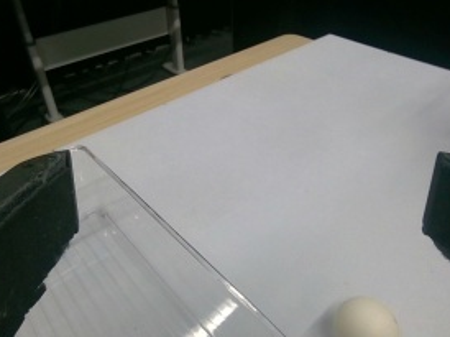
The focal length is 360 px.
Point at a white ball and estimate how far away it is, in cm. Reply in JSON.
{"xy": [365, 319], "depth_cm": 22.4}
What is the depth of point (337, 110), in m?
0.49
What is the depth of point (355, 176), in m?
0.38
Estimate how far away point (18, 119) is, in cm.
173.4
